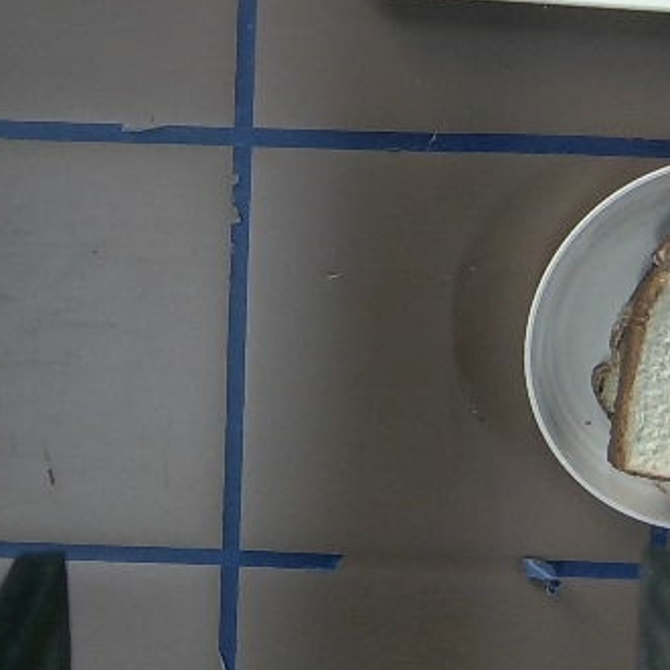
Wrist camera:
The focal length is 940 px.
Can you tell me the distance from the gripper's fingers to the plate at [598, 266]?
37.8 cm

